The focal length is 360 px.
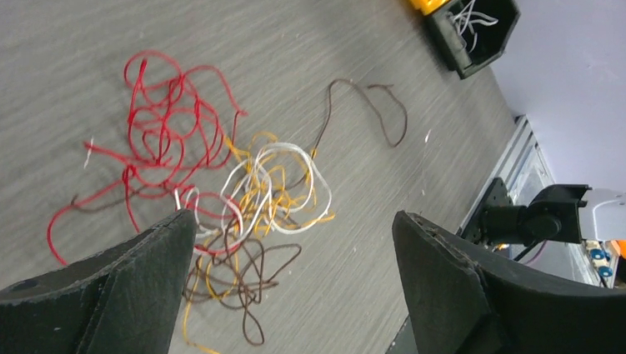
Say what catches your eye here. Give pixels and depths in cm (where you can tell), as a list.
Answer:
- cables [227, 196]
- black bin [453, 51]: 56.8 cm

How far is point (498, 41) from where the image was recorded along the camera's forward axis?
0.605 meters

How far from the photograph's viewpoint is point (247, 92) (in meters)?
0.368

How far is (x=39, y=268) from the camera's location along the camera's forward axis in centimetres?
24.8

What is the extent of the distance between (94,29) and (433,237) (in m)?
0.311

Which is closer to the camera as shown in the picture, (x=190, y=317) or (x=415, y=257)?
(x=415, y=257)

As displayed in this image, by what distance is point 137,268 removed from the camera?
9.3 centimetres

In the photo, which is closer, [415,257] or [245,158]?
[415,257]

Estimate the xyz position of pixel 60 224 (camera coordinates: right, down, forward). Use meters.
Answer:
(-0.185, 0.035, 0.258)

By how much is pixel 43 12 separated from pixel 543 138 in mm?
887

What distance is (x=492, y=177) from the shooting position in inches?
26.04

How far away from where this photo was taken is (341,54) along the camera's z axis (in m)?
0.459

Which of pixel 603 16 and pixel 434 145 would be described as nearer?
pixel 434 145

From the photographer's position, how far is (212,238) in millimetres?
328

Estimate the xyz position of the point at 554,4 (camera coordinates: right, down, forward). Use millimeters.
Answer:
(430, -307, 639)

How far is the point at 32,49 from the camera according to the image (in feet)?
0.852

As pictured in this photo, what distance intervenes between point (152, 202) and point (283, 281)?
0.152m

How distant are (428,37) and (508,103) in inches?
11.59
